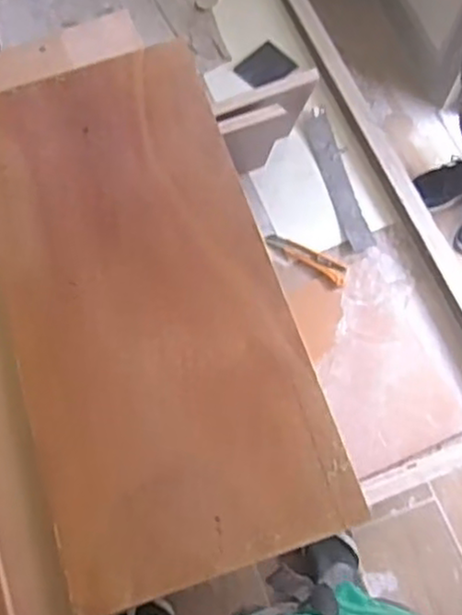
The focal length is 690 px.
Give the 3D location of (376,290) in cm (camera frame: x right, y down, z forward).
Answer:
(24.8, -3.1, 119.4)

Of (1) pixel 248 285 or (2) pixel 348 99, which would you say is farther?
(2) pixel 348 99

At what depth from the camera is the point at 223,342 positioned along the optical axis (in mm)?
638

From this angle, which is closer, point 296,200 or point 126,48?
point 126,48

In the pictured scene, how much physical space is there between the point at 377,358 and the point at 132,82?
0.653 metres

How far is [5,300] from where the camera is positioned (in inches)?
25.61

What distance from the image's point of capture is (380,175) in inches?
48.38

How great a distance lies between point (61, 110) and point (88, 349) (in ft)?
0.852

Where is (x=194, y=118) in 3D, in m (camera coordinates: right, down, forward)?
(-0.037, -0.195, 0.698)

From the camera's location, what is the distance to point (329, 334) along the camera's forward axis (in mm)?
1189

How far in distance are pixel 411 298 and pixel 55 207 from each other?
716 mm

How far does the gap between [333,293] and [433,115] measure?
0.631 metres

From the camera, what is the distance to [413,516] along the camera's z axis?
4.618 ft

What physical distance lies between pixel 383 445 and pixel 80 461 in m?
0.639

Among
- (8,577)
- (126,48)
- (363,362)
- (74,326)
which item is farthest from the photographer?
(363,362)

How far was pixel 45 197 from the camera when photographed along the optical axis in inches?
26.82

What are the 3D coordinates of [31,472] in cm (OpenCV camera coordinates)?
(-17.7, 14.6, 61.7)

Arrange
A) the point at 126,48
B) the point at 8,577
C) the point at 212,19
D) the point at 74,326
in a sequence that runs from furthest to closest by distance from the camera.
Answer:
the point at 212,19
the point at 126,48
the point at 74,326
the point at 8,577

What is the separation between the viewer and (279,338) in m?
0.635

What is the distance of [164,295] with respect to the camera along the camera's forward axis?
2.133ft

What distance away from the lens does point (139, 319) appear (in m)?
0.645

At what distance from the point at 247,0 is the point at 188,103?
2.445 ft

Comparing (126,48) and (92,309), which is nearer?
(92,309)
